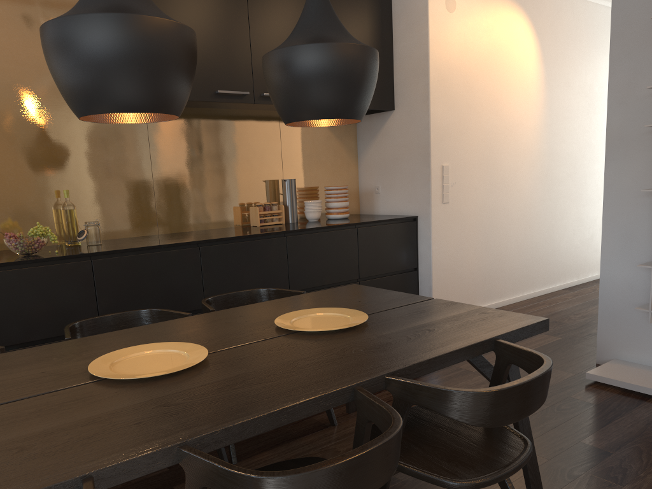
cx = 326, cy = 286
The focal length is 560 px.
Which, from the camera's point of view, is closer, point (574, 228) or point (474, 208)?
point (474, 208)

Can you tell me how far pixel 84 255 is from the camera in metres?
3.00

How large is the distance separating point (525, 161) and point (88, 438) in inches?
186

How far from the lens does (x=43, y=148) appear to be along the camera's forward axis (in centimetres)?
345

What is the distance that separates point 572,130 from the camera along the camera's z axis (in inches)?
216

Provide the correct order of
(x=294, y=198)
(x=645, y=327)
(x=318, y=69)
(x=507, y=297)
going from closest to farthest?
1. (x=318, y=69)
2. (x=645, y=327)
3. (x=294, y=198)
4. (x=507, y=297)

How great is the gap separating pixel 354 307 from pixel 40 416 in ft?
4.25

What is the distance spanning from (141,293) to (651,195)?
9.54 feet

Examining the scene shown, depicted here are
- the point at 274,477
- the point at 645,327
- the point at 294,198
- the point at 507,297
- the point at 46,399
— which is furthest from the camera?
the point at 507,297

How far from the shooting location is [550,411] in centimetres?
286

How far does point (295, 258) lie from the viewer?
3.84m

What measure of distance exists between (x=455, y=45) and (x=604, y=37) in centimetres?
230

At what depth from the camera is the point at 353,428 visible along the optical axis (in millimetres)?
2780

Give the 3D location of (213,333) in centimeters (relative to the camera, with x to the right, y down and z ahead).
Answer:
(-41, 17, 207)

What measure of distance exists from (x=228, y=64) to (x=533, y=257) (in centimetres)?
332

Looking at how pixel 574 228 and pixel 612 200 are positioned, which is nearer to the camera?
pixel 612 200

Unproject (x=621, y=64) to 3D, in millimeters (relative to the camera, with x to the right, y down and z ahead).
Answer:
(1645, -1236, 3132)

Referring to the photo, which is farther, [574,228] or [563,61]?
[574,228]

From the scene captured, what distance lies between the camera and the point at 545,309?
4.92 meters

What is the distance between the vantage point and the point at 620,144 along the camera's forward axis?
320 centimetres

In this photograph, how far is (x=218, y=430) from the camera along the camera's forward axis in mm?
1253

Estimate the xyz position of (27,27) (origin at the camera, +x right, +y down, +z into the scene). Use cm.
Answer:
(-176, -153, 332)

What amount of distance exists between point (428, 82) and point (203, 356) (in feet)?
10.6
